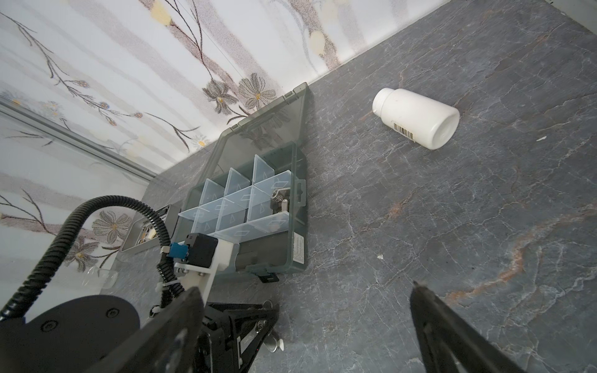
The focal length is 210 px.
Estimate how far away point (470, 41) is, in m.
0.313
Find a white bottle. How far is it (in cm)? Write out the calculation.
Location: (416, 117)
Edge pixels: (373, 101), (454, 133)
Apparent size = sqrt((454 - 373)^2 + (133 - 101)^2) = 87 px
Actual size: about 11.0 cm
Distance = focal length * actual size / apparent size = 210 * 11.0 / 87 = 26.6 cm
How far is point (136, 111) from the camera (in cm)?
62.7
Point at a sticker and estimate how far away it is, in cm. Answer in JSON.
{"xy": [298, 248], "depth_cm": 28.5}
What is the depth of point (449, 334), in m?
0.071
